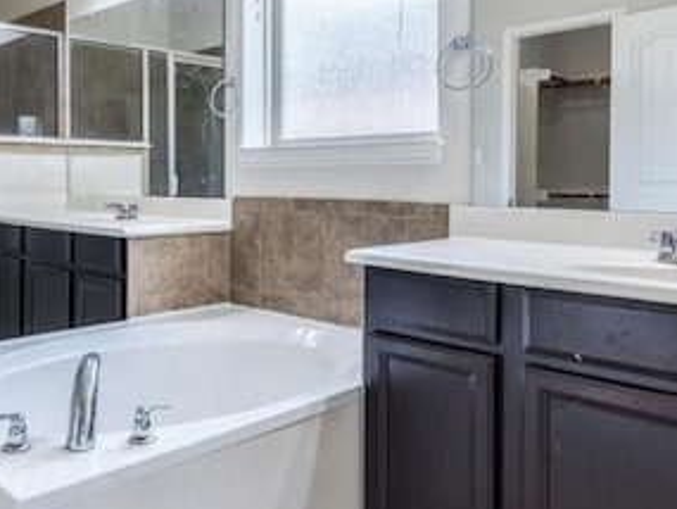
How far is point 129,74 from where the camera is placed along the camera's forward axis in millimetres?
3102

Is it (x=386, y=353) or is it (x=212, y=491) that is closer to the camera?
(x=212, y=491)

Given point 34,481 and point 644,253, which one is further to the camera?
point 644,253

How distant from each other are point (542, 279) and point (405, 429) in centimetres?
50

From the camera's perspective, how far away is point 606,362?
1.45 meters

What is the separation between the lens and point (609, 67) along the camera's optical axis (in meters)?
1.89

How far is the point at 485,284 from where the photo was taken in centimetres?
157

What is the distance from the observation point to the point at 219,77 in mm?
2683

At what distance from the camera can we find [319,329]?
2356 mm

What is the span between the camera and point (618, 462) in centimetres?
145

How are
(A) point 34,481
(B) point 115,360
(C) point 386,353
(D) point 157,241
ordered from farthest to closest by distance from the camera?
(D) point 157,241 > (B) point 115,360 > (C) point 386,353 > (A) point 34,481

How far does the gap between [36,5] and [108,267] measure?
204 cm

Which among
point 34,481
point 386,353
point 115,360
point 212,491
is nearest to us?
point 34,481

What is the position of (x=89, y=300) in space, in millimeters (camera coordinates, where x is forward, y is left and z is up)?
(2488, 942, -179)

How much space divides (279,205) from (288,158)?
0.59 feet

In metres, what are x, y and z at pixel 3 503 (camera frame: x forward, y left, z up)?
(1.06, 0.54, -0.40)

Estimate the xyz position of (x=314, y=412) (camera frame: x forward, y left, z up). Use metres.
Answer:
(1.64, 0.07, -0.35)

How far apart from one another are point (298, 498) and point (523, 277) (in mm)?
680

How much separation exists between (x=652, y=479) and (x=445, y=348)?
43cm

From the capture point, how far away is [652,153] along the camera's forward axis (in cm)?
185

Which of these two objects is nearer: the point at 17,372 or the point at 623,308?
the point at 623,308

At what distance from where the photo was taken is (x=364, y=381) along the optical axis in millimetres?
1806

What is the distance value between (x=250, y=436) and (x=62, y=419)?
749mm
